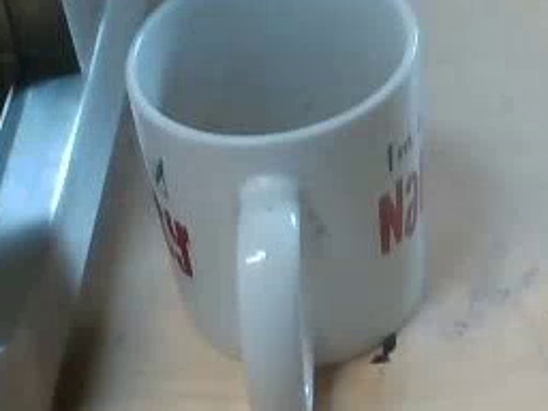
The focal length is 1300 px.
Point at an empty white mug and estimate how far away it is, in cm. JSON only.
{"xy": [281, 146], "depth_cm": 33.6}
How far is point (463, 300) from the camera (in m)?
0.413
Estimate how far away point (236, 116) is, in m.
0.409
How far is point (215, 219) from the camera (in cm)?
36.1
